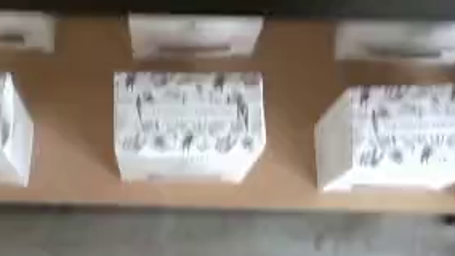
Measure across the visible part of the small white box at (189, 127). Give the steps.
Real size ≈ 12.2 cm
Edge pixels: (114, 127), (265, 127)
Apparent size = 265 − 114 = 151 px
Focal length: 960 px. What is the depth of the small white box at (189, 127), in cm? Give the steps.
Distance = focal length × real size ÷ apparent size = 960 × 12.2 ÷ 151 = 77.6 cm
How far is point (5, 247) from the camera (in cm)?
102.6
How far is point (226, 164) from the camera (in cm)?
83.0
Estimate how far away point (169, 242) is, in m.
1.02
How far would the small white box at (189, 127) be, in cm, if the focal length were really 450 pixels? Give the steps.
Distance = focal length × real size ÷ apparent size = 450 × 12.2 ÷ 151 = 36.4 cm
